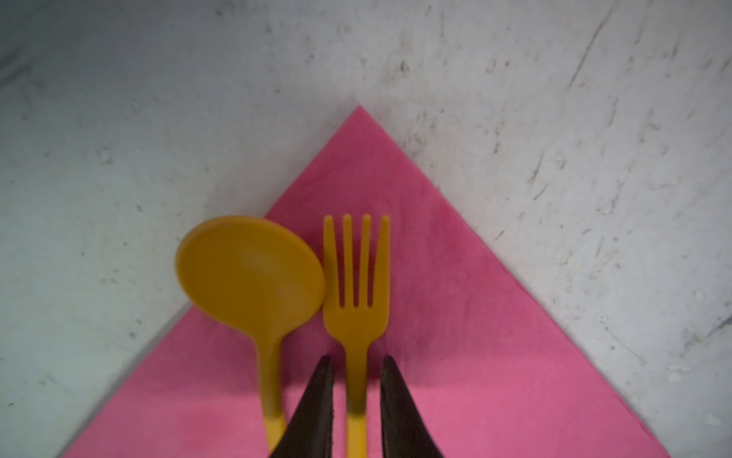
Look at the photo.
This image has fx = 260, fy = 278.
- Which has the larger distance to the camera, the spoon at (250, 268) or the surface at (639, 318)?
- That's the surface at (639, 318).
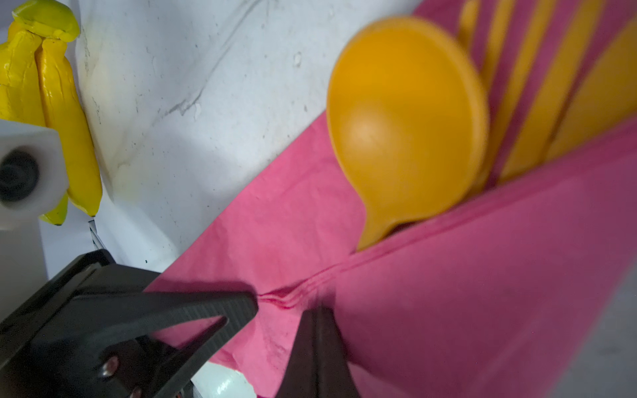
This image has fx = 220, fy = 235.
- Which has the larger distance to the camera, the surface at (77, 243) or the surface at (205, 289)?
- That's the surface at (77, 243).
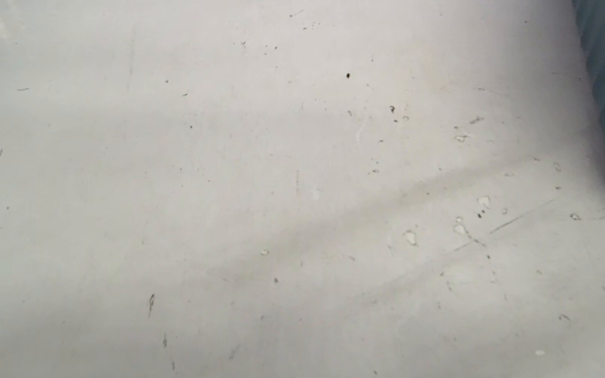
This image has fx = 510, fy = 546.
- Which has the larger distance to the camera, the surface at (58, 74) or the surface at (505, 198)?
- That's the surface at (58, 74).
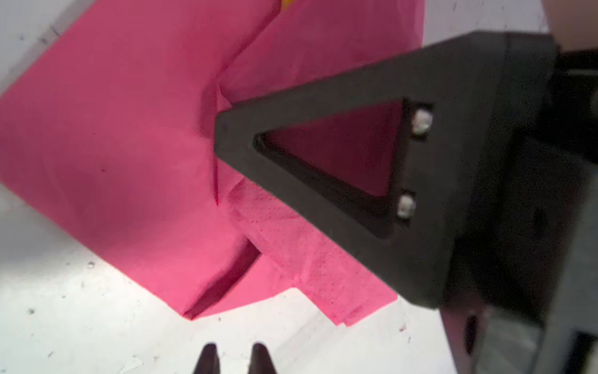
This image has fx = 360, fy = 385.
- Which has the larger distance to the camera, the surface at (247, 13) or the surface at (33, 165)?
- That's the surface at (247, 13).
